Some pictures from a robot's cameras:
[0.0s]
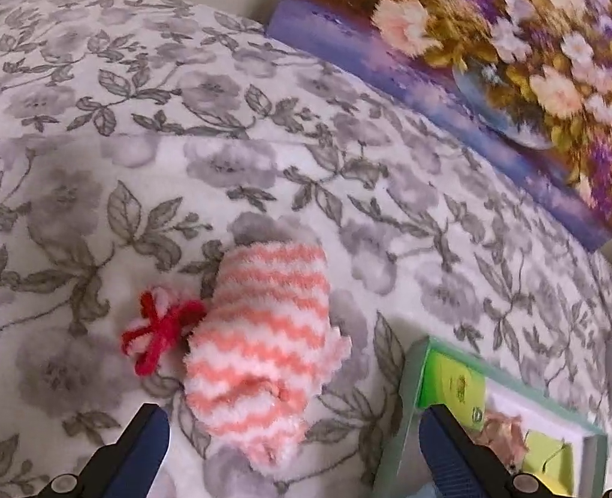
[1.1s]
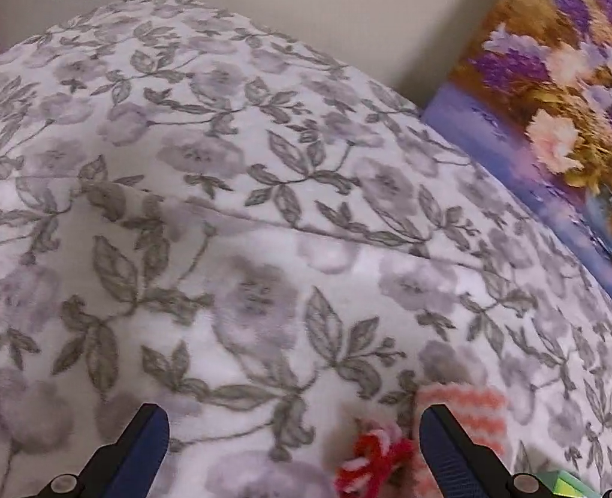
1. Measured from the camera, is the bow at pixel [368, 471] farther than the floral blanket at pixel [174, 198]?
No.
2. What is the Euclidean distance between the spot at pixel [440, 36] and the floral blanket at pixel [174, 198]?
0.412m.
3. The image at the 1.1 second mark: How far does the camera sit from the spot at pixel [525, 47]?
0.327m.
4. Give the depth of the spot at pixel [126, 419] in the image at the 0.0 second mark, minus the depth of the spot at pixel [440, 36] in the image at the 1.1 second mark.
-0.242m.
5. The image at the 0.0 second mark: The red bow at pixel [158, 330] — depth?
0.186m.
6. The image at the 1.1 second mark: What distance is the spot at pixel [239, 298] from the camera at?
0.237m.
